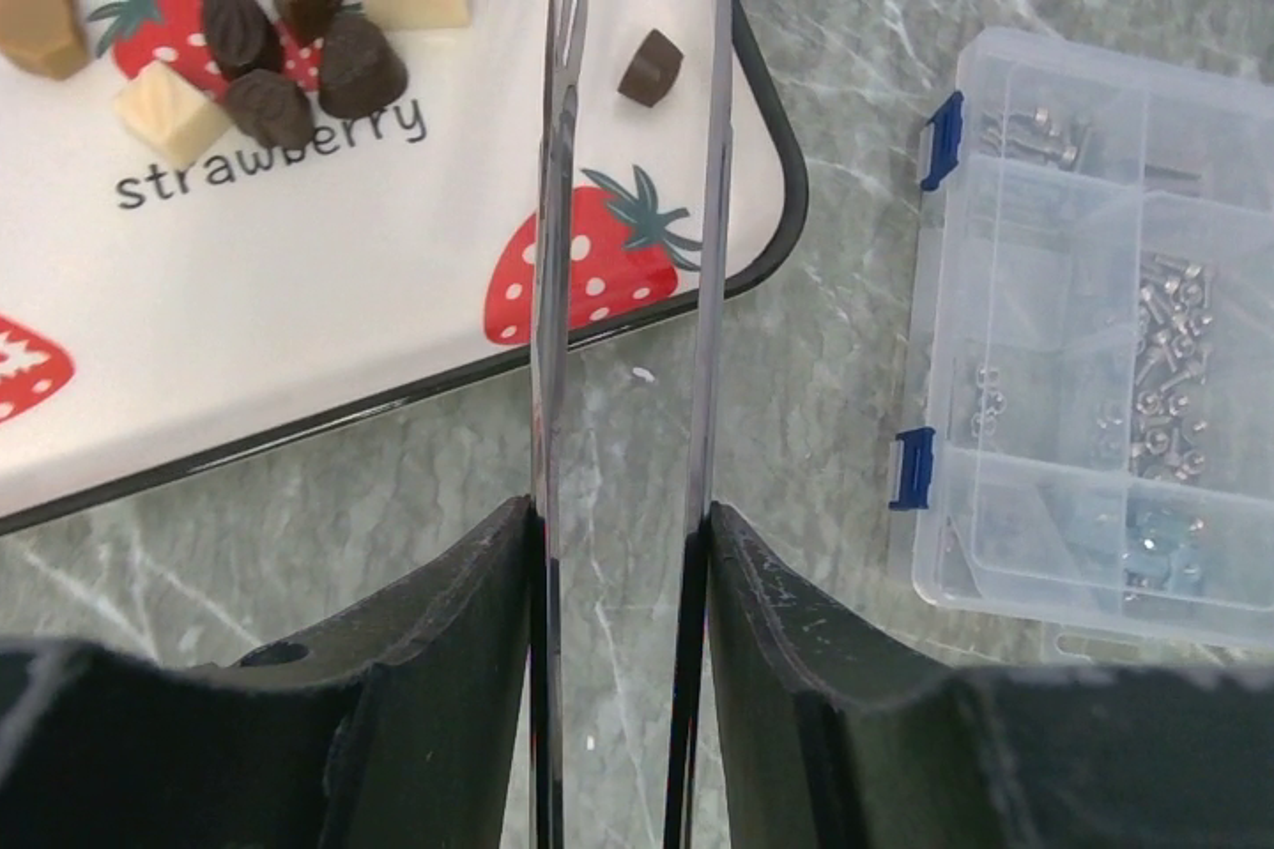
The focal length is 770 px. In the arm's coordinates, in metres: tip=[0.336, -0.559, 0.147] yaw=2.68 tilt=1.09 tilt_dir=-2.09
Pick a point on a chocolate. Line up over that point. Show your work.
Chocolate: pixel (361, 75)
Going straight down, the gripper lands at: (598, 548)
Gap right in the picture: about -0.087 m
Gap up in the picture: about 0.160 m
Picture right, in the arm's axes = (cos(yaw), sin(yaw)) = (cos(2.68), sin(2.68)) = (-0.895, 0.445)
Picture up, in the arm's axes = (-sin(yaw), cos(yaw)) = (-0.445, -0.895)
Move = gap right * picture right + gap up * picture up = -0.087 * (-0.895, 0.445) + 0.160 * (-0.445, -0.895) = (0.007, -0.182) m
Goal = tip + move = (0.336, -0.559) + (0.007, -0.182) = (0.343, -0.741) m
Distance to move = sqrt(0.007^2 + (-0.182)^2) = 0.182 m
Lined up before moving (within 0.02 m)? 0.182 >= 0.02, so no
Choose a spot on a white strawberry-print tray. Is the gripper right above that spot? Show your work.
White strawberry-print tray: pixel (163, 317)
Going straight down, the gripper lands at: (598, 548)
Gap right in the picture: about -0.151 m
Gap up in the picture: about 0.075 m
Picture right, in the arm's axes = (cos(yaw), sin(yaw)) = (cos(2.68), sin(2.68)) = (-0.895, 0.445)
Picture up, in the arm's axes = (-sin(yaw), cos(yaw)) = (-0.445, -0.895)
Move = gap right * picture right + gap up * picture up = -0.151 * (-0.895, 0.445) + 0.075 * (-0.445, -0.895) = (0.102, -0.134) m
Goal = tip + move = (0.336, -0.559) + (0.102, -0.134) = (0.438, -0.693) m
Distance to move = sqrt(0.102^2 + (-0.134)^2) = 0.168 m
Lined up (within 0.02 m)? 0.168 >= 0.02, so no
